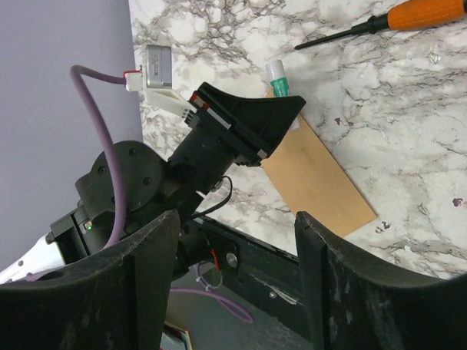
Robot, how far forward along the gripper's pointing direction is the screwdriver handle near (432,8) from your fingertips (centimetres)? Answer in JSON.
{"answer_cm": 19.4}
